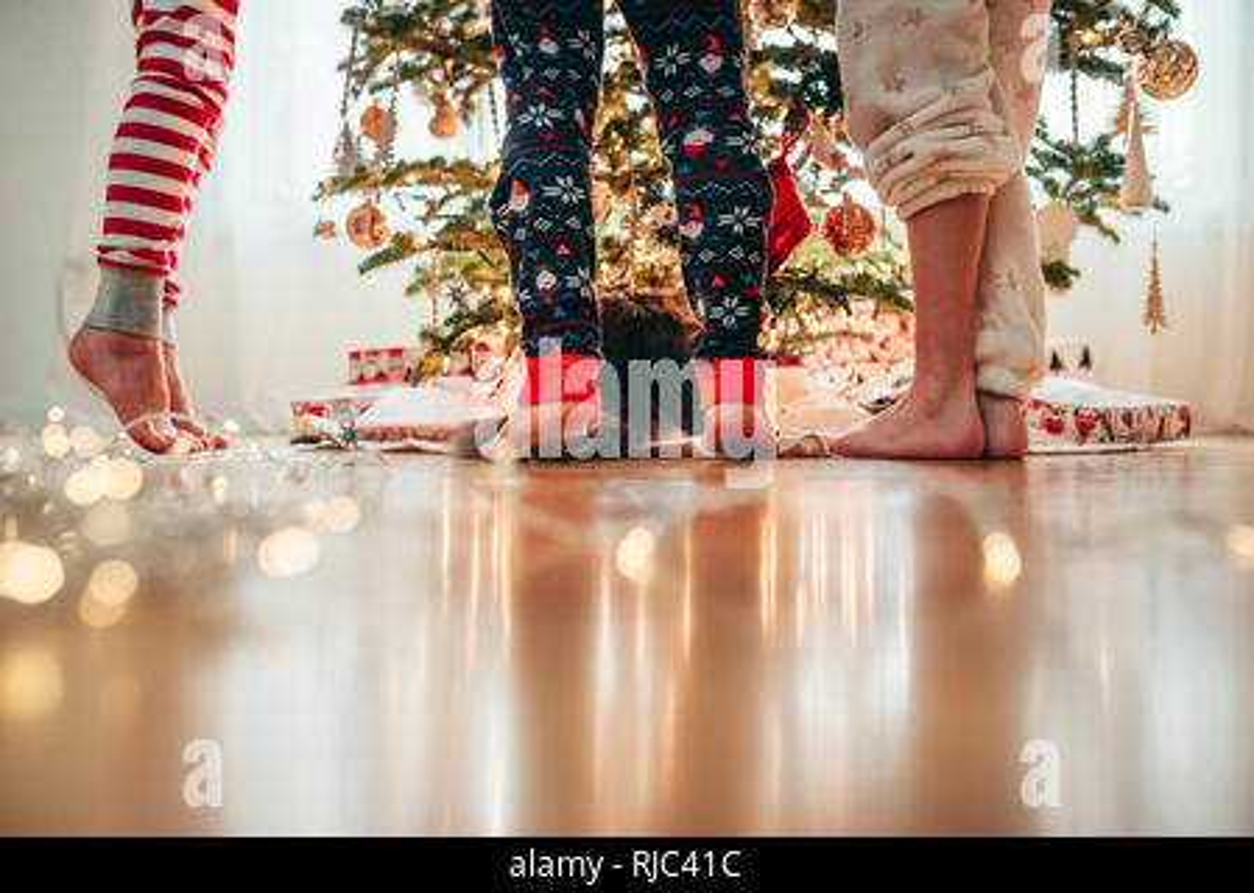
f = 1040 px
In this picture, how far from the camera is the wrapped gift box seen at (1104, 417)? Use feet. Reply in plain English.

About 5.2 feet from the camera.

